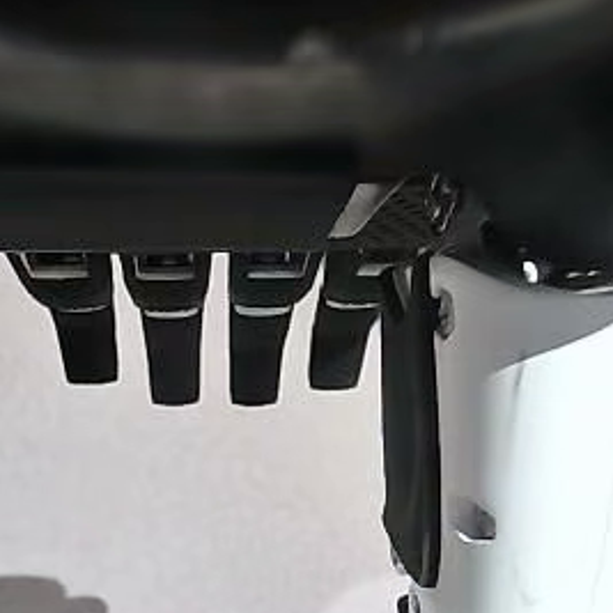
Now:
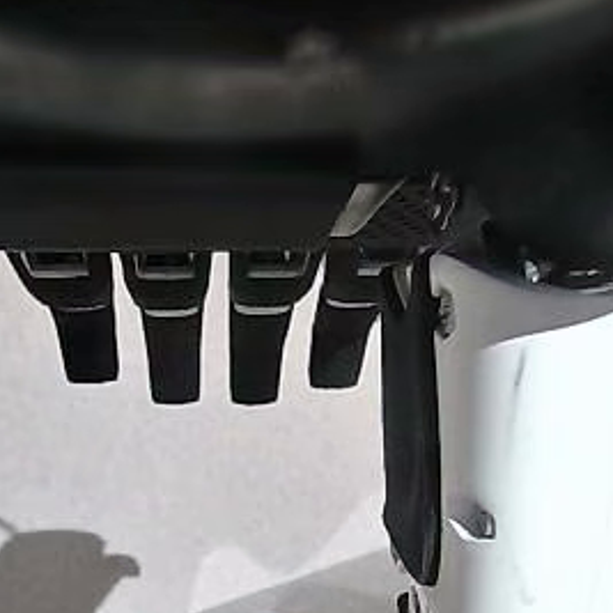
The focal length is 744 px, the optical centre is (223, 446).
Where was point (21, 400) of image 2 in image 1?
[36, 461]
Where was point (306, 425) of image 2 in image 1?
[312, 504]
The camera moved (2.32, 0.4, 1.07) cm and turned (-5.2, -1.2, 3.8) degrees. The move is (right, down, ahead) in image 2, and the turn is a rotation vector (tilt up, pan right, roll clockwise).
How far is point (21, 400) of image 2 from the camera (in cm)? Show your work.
Match in image 1: (36, 461)
Lens distortion: small
Corrected for the turn = (36, 461) rotated by (5.2, 1.2, -3.8) degrees = (51, 405)
Disparity in x = 51 - 21 = 30 px
Pixels from centre = 51 - 223 = -172 px
Depth = (focal length · move right - pixels from centre · move ahead) / disparity = (744 · 2.32 - (-172) · 1.07) / 30 = (1726.08 - (-184.04)) / 30 = 1910.12 / 30 = 63.7 cm
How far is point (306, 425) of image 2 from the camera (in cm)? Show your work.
Match in image 1: (312, 504)
Lens distortion: small
Corrected for the turn = (312, 504) rotated by (5.2, 1.2, -3.8) degrees = (329, 430)
Disparity in x = 329 - 306 = 23 px
Pixels from centre = 329 - 223 = 106 px
Depth = (focal length · move right - pixels from centre · move ahead) / disparity = (744 · 2.32 - 106 · 1.07) / 23 = (1726.08 - 113.42) / 23 = 1612.66 / 23 = 70.1 cm
